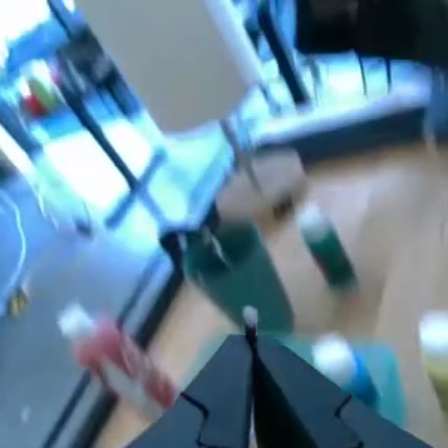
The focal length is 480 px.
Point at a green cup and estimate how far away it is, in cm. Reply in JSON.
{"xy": [222, 258], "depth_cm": 50.8}
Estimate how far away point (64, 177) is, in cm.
418.6
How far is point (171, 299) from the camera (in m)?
0.674
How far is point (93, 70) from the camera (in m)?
2.477
